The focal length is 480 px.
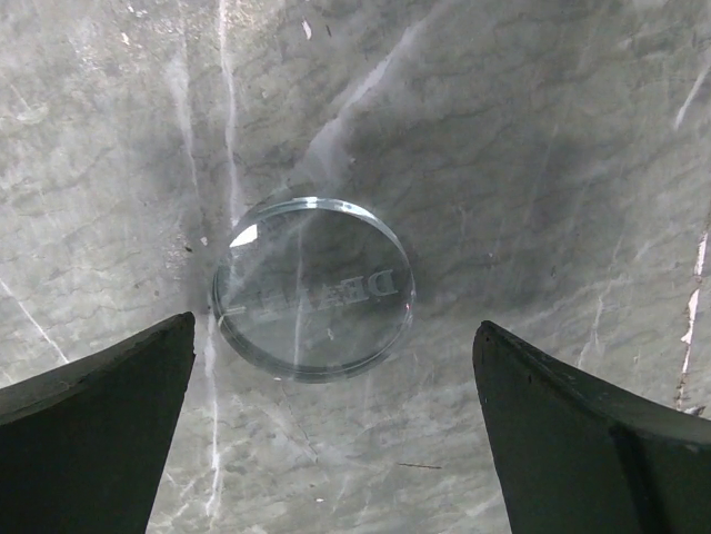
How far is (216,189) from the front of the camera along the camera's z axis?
5.48 inches

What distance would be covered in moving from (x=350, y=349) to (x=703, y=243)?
0.397ft

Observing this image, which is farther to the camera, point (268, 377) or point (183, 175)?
point (268, 377)

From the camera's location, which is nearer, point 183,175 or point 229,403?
point 183,175

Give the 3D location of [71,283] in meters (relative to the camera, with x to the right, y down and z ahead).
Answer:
(-0.091, 0.005, 0.151)

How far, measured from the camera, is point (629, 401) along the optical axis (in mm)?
86

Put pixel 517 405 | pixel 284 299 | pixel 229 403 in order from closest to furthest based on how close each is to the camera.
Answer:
pixel 517 405 → pixel 284 299 → pixel 229 403

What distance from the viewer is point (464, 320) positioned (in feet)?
0.539

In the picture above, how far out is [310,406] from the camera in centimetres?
18.0

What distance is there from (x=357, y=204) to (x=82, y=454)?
0.304 feet

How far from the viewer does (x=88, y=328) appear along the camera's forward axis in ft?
0.524

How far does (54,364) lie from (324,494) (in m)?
0.118

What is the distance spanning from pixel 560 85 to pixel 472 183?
34 millimetres

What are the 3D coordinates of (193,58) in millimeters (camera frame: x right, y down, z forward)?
(-42, -54, 123)

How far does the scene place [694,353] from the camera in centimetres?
17.6

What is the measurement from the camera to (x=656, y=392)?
183 millimetres

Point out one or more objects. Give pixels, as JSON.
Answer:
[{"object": "clear round dealer disc", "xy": [313, 287]}]

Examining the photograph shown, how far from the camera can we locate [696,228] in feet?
0.499
